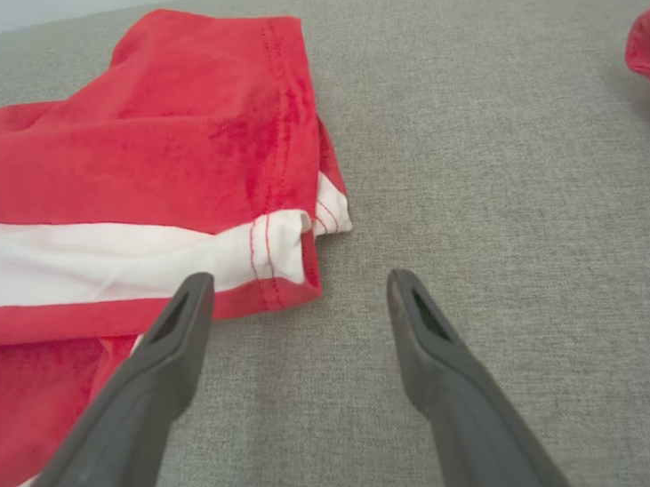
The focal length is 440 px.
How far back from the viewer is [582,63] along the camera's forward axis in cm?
23.3

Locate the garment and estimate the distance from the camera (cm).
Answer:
(100, 178), 16.1 cm

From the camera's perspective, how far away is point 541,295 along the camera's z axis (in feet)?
0.531

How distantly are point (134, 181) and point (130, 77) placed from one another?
0.204 ft

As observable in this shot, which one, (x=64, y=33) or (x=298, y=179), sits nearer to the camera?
(x=298, y=179)

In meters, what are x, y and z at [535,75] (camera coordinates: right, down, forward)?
(0.108, -0.086, 0.230)

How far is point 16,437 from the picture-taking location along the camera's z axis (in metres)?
0.136

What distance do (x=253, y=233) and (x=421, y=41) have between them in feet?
0.626

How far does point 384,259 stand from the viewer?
0.587 feet

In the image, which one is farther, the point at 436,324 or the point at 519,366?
the point at 519,366

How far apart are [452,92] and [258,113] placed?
0.365ft

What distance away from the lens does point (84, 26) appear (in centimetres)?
36.1

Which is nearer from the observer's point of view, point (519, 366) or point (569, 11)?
point (519, 366)

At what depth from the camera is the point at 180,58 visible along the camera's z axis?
0.189m

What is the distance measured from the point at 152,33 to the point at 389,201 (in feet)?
0.427

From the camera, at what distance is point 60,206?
161 mm

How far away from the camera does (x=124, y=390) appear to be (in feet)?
0.244

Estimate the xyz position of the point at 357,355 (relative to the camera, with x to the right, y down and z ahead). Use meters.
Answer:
(0.012, 0.042, 0.160)
